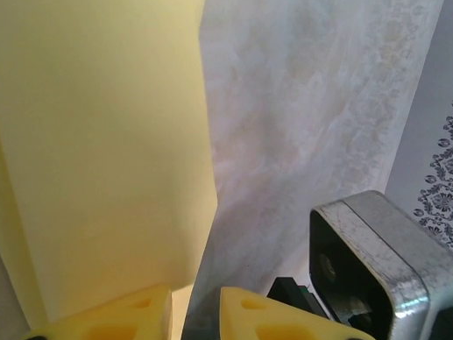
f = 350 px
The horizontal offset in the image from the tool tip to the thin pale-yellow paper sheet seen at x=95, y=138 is 2.3 centimeters left.
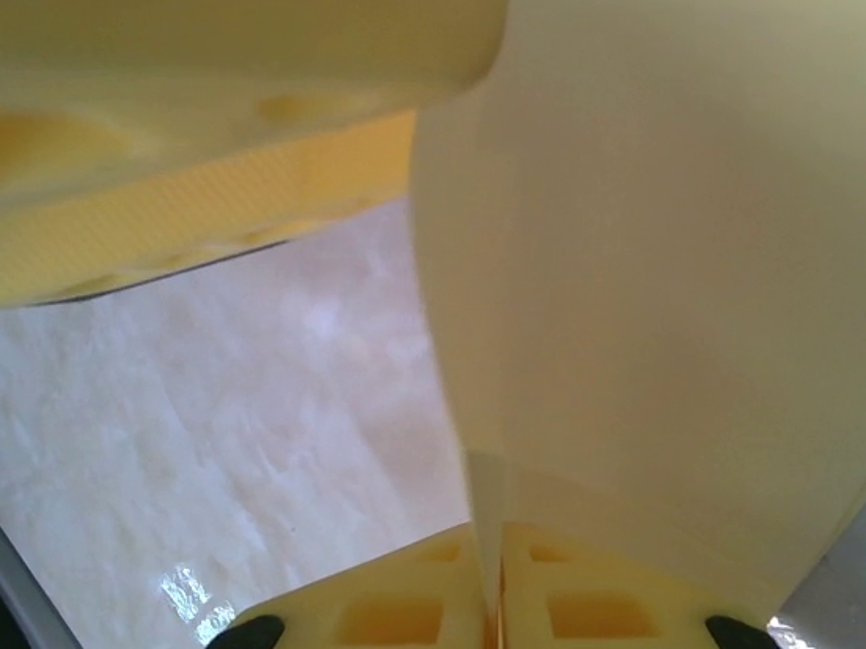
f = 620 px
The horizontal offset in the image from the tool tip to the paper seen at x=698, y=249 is 3.3 centimeters right.
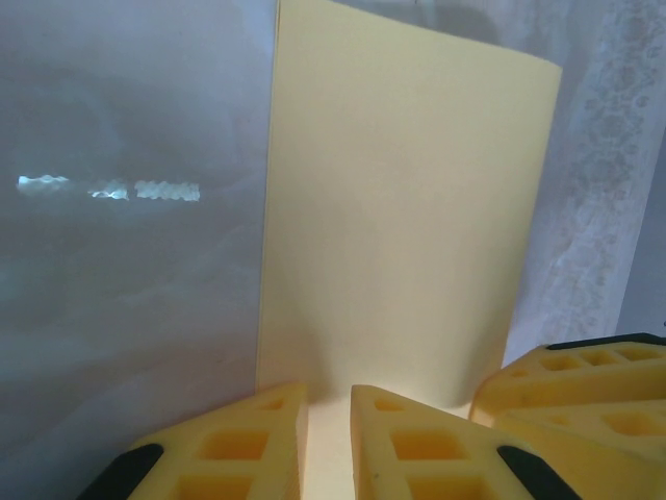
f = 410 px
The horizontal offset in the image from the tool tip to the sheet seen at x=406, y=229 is 2.1 centimeters right.
